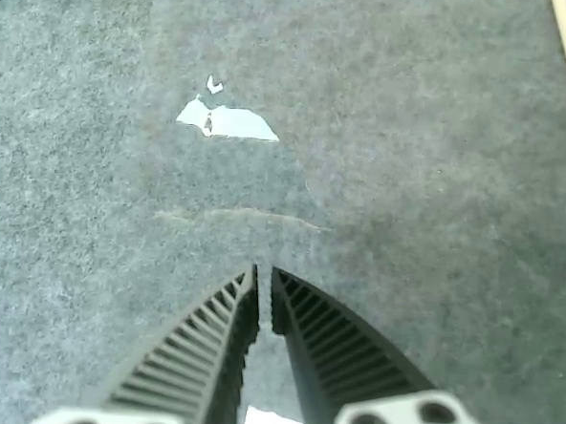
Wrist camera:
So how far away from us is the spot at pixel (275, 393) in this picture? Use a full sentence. The spot at pixel (275, 393) lies at roughly 16.3 cm from the camera.
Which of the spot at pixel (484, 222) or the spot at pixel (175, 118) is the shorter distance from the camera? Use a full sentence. In the comparison between the spot at pixel (484, 222) and the spot at pixel (175, 118), the closer to the camera is the spot at pixel (484, 222).
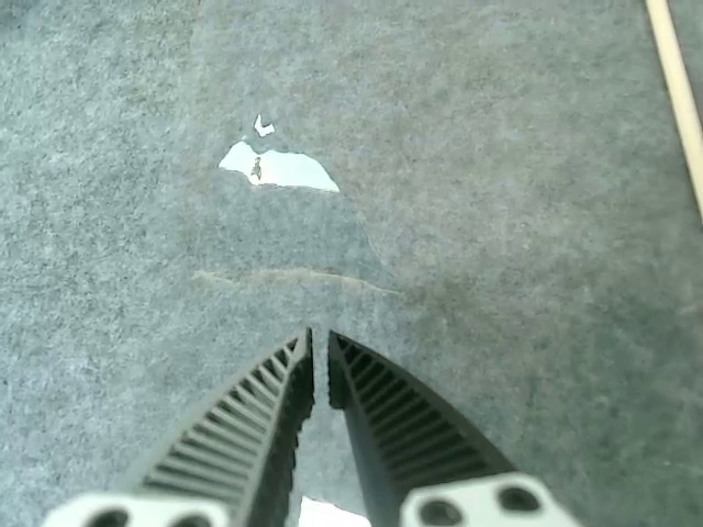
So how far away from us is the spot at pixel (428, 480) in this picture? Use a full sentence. The spot at pixel (428, 480) lies at roughly 8.2 cm from the camera.
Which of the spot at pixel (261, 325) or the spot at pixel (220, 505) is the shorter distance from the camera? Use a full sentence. In the comparison between the spot at pixel (261, 325) and the spot at pixel (220, 505), the closer to the camera is the spot at pixel (220, 505).
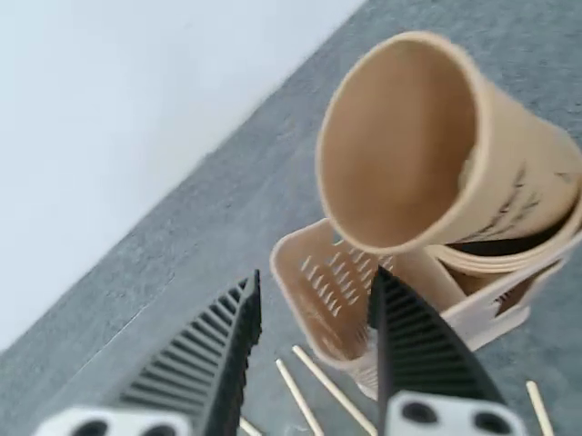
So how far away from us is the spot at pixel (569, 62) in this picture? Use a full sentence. The spot at pixel (569, 62) lies at roughly 40.8 cm from the camera.
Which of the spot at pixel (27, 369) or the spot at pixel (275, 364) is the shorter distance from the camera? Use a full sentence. In the comparison between the spot at pixel (27, 369) and the spot at pixel (275, 364), the closer to the camera is the spot at pixel (275, 364).
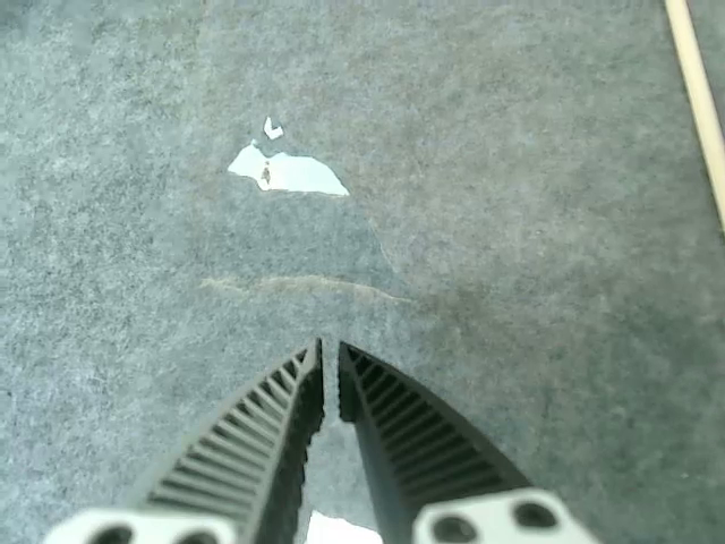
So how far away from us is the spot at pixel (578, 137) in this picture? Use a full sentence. The spot at pixel (578, 137) lies at roughly 17.3 cm from the camera.
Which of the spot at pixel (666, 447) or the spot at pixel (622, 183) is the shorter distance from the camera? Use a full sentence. In the comparison between the spot at pixel (666, 447) and the spot at pixel (622, 183), the closer to the camera is the spot at pixel (666, 447).
